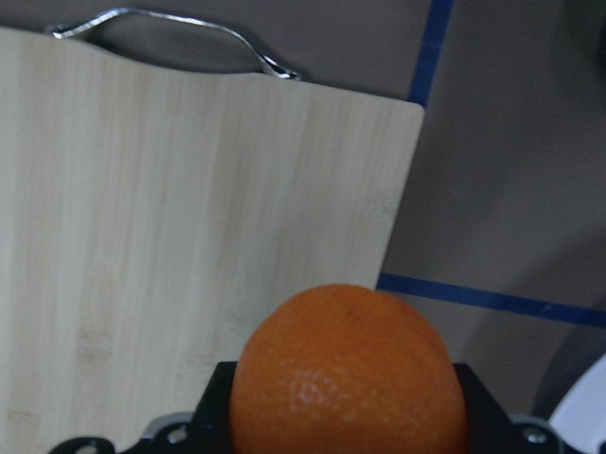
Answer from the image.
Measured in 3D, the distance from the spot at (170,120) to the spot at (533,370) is 240 millimeters.
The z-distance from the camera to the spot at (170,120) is 210 millimeters.
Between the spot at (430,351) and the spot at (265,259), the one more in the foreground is the spot at (430,351).
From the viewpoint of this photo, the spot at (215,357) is 244 millimeters away.
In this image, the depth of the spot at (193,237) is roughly 225 millimeters.
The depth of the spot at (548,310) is 242 millimeters.
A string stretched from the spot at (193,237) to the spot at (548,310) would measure 197 millimeters.
